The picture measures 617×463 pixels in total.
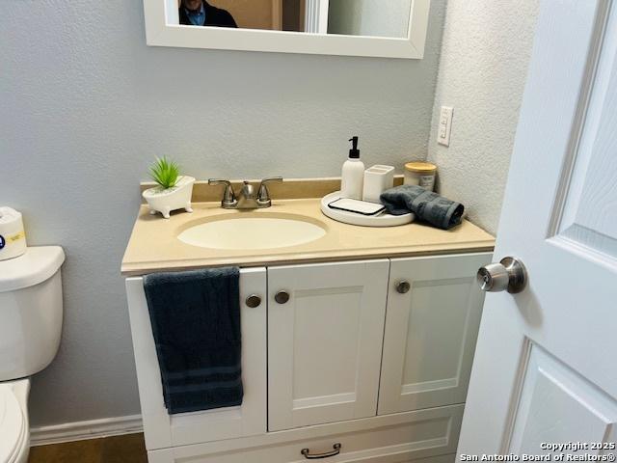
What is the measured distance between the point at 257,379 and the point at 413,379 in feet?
1.47

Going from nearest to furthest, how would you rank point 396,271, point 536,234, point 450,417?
point 536,234 → point 396,271 → point 450,417

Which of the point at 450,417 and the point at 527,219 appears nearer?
the point at 527,219

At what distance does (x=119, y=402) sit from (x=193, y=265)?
0.90 metres

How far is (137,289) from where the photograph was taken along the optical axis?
101 centimetres

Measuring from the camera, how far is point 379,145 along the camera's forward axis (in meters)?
1.53

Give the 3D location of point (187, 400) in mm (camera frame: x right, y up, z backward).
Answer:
(-299, -418, -1101)

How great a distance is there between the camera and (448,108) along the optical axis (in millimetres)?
1421

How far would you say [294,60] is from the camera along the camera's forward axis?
1.37 meters

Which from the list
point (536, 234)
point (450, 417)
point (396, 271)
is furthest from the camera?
point (450, 417)

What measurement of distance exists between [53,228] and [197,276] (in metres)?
0.66

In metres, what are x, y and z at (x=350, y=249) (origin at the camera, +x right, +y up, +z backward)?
(0.11, -0.04, -1.12)

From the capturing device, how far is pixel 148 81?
51.3 inches

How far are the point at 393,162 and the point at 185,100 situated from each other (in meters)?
0.72

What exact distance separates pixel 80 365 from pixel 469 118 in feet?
4.93

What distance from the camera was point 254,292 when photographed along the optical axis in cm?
106

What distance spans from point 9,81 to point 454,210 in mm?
1284

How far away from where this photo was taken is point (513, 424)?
811 millimetres

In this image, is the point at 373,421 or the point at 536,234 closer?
the point at 536,234

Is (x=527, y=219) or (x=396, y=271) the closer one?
(x=527, y=219)

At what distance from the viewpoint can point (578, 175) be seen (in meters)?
0.64

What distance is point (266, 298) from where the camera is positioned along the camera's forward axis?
108cm

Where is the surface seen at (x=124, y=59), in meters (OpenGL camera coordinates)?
(-0.52, 0.49, -1.27)
